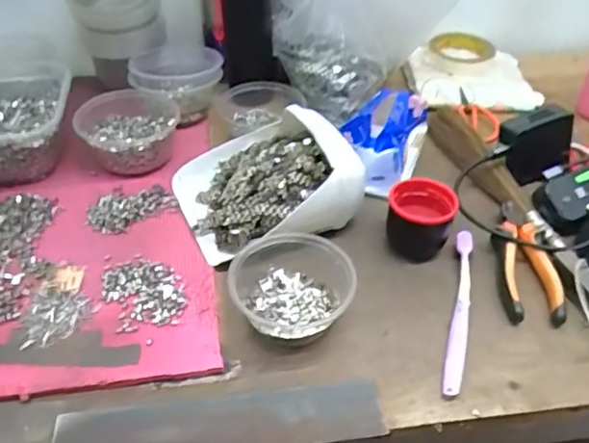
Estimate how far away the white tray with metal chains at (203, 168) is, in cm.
57.7
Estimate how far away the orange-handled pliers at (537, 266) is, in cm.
54.5
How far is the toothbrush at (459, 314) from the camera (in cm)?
49.9
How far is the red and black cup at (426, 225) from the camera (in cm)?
55.8
